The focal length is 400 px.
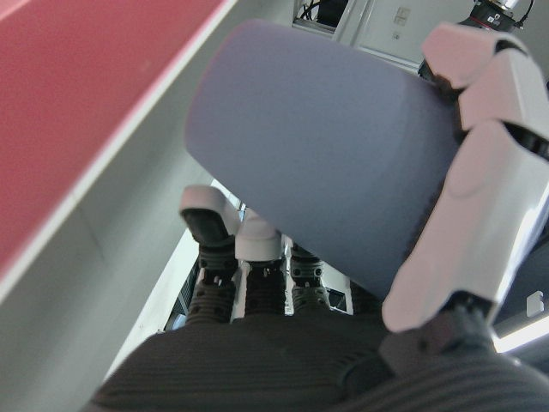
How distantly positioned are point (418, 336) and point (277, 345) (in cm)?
2.8

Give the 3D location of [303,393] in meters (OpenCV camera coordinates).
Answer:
(0.005, 0.032, 0.070)

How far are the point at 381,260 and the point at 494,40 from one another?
59 mm

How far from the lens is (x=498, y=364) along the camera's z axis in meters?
0.062

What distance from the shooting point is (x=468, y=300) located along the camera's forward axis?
7.2cm

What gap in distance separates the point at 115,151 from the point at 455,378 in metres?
0.189

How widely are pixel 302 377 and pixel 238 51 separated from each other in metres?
0.088

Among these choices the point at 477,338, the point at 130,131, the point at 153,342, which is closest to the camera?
the point at 477,338

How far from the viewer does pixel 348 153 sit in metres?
0.103

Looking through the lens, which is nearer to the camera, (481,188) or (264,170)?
(481,188)

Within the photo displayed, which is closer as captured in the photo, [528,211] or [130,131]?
[528,211]

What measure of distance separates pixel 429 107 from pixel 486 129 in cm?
2.7

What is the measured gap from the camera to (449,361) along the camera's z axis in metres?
0.064

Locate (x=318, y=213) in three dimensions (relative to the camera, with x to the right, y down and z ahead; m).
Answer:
(0.012, 0.001, 0.108)

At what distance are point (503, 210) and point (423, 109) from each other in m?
0.041

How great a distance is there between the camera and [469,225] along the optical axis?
2.91 inches

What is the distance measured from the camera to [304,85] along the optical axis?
0.350ft

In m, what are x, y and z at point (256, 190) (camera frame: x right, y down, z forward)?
(-0.005, -0.005, 0.114)

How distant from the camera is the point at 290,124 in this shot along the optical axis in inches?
4.18

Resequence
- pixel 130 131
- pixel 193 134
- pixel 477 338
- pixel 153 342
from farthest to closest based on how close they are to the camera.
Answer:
pixel 130 131
pixel 193 134
pixel 153 342
pixel 477 338

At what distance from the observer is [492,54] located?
0.290 ft

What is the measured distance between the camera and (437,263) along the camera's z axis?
0.248ft

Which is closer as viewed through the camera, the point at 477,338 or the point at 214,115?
the point at 477,338
